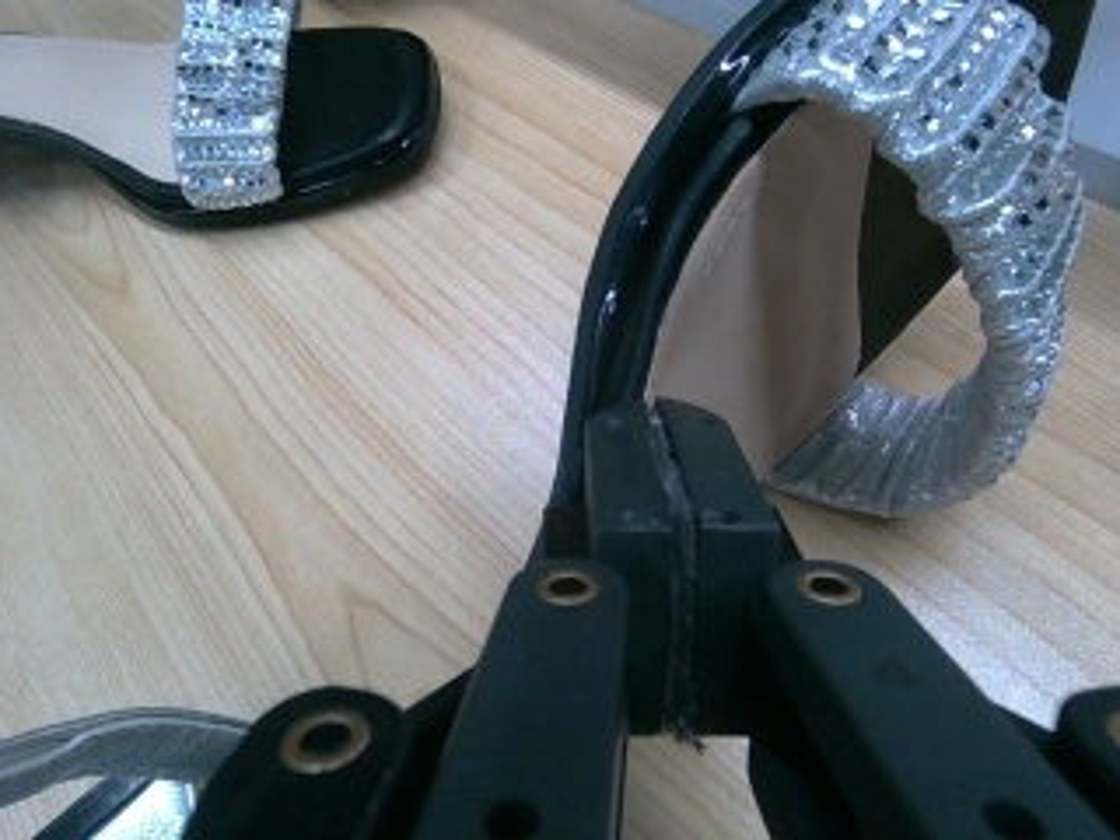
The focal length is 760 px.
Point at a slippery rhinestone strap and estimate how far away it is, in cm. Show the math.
Pixel: (225, 141)
Endpoints: (177, 98), (281, 108)
Apparent span = sqrt((281 - 177)^2 + (108 - 98)^2) = 104 px
Real span: about 2.9 cm
Distance = focal length * real span / apparent span = 760 * 2.9 / 104 = 21.2 cm
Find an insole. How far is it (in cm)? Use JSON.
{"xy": [89, 89], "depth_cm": 25.7}
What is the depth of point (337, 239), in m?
0.23
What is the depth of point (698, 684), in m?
0.08
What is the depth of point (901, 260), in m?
0.14
